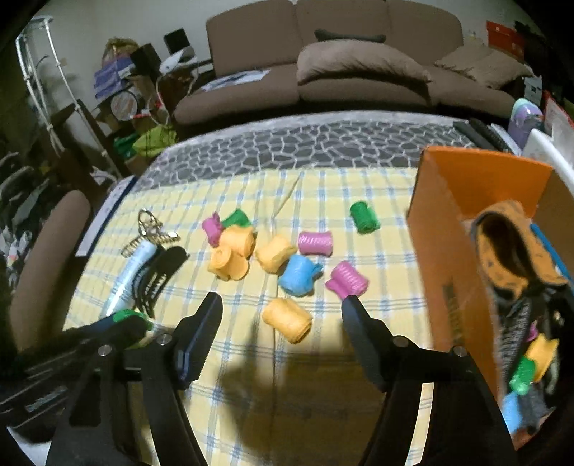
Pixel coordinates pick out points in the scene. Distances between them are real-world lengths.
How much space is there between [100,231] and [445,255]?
89.6cm

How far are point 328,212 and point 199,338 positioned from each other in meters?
0.20

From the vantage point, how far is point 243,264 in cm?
21.2

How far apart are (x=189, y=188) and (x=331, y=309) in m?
0.29

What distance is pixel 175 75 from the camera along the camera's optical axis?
81.6 centimetres

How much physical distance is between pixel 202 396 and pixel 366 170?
1.057 ft

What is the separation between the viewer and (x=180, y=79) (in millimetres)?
853

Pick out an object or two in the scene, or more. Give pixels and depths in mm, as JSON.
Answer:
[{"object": "brown sofa", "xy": [358, 72], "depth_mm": 614}, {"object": "orange box", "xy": [452, 244], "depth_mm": 115}, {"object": "orange roller", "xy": [287, 319], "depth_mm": 159}]

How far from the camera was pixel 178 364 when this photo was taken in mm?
64

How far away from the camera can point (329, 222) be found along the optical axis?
9.37 inches

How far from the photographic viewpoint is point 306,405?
0.439 ft

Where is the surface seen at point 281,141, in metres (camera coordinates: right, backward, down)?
(0.000, -0.370, -0.174)

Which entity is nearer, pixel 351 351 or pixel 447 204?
pixel 447 204

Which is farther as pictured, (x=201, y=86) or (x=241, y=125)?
(x=201, y=86)

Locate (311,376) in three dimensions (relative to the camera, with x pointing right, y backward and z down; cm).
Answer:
(2.3, -14.8, 10.9)

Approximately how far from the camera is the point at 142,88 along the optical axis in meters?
1.05

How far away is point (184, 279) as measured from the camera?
0.747 feet

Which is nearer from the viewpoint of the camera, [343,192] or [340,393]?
[340,393]
